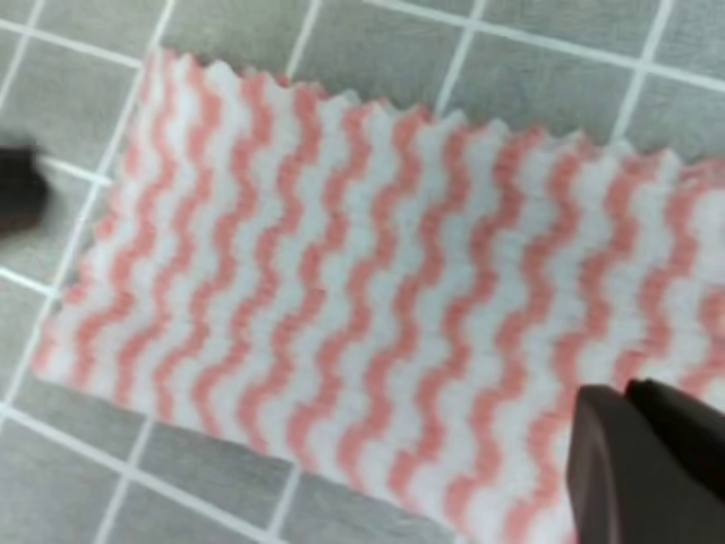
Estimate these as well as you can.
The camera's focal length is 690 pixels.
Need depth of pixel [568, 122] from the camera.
Approximately 18.4 cm
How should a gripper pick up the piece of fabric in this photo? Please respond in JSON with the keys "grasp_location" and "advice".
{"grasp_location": "an edge or corner of the fabric", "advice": "Pinch the thin material gently between the fingers and lift slowly, avoiding pressing hard against the surface beneath."}
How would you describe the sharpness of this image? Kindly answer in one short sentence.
The image is rather soft and blurry, with little fine detail.
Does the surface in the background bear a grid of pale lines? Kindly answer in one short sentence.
Yes, the grey surface bears a grid of pale lines.
